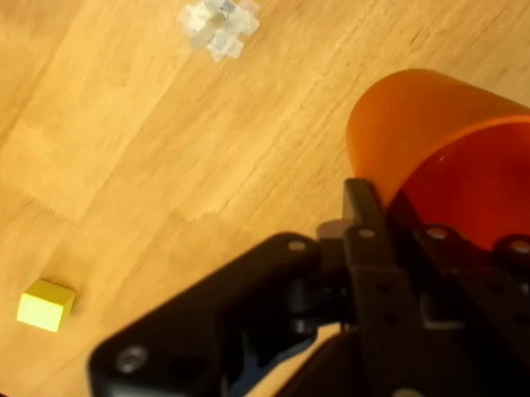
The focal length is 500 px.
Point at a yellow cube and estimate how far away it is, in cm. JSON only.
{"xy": [48, 299], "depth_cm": 40.7}
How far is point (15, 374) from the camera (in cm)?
47.6
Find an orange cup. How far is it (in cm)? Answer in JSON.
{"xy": [499, 171], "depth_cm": 20.2}
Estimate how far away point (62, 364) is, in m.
0.467
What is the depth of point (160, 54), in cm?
35.0
